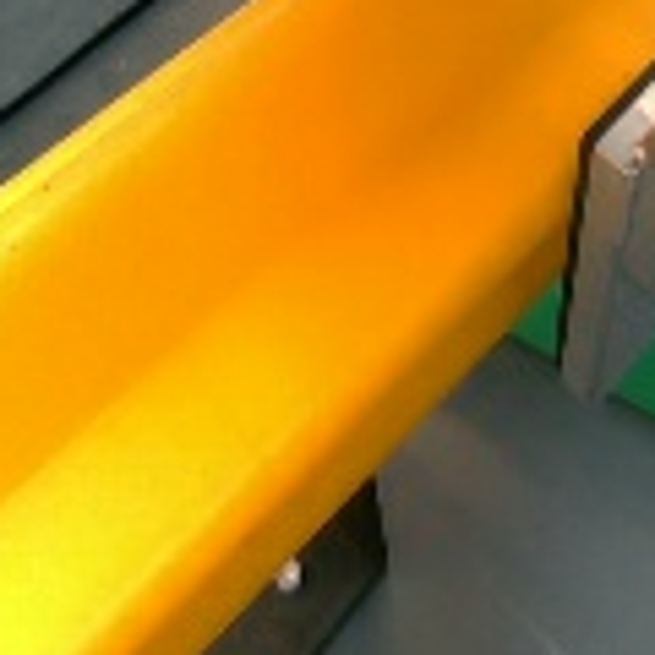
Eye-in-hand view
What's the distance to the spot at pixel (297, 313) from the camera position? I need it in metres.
That's 0.130 metres.

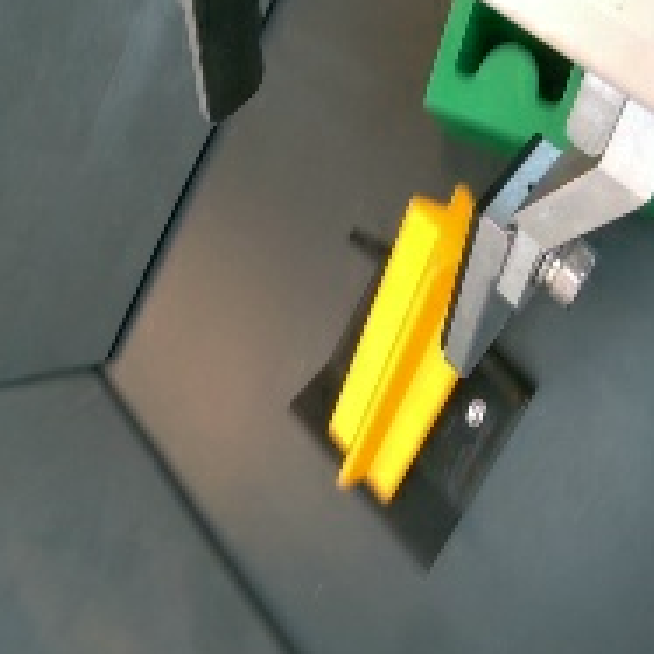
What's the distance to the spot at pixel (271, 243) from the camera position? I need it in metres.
That's 0.425 metres.

